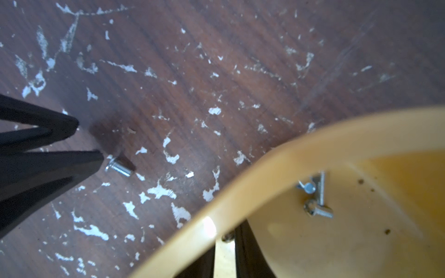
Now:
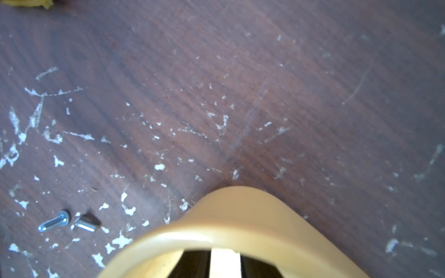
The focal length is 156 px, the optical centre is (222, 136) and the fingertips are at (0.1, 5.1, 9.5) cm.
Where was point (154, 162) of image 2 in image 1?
[209, 104]
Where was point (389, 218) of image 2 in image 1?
out of view
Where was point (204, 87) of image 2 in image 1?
[286, 15]
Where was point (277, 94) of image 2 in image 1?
[387, 30]
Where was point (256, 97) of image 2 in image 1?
[357, 32]
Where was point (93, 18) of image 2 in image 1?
out of view
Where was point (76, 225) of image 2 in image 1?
[111, 167]
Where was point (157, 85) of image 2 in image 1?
[224, 8]
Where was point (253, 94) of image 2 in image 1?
[353, 28]
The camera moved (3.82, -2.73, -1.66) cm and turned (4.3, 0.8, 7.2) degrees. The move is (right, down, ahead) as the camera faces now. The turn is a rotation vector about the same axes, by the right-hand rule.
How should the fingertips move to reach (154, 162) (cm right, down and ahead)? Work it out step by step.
Match in image 1: (209, 104)
Lens distortion: small
With the camera's turn undone = (209, 104) rotated by (-4.3, -0.8, -7.2) degrees = (204, 118)
Parallax in x = 204 - 154 = 50 px
Pixels from centre = 204 - 222 = -18 px
Depth = (focal length × move right - pixels from centre × move ahead) / parallax = (156 × 3.82 - (-18) × (-1.66)) / 50 = (595.92 - 29.88) / 50 = 566.04 / 50 = 11.3 cm
Right of the camera ≈ -4.9 cm
Down from the camera ≈ 1.7 cm
From the fingertips = (right, down, depth) - fingertips = (-4.9, 1.7, 11.3) - (0.1, 5.1, 9.5) = (-5.0, -3.4, 1.8) cm
Would the fingertips close on that exact spot? no
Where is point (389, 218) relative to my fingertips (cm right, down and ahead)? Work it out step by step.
Match in image 1: out of view, so can't triangulate
Depth by eye ≈ 8.7 cm
Right of the camera ≈ 9.4 cm
Down from the camera ≈ 4.3 cm
From the fingertips = (right, down, depth) - fingertips = (9.4, 4.3, 8.7) - (0.1, 5.1, 9.5) = (9.3, -0.8, -0.8) cm
Would the fingertips close on that exact spot? no
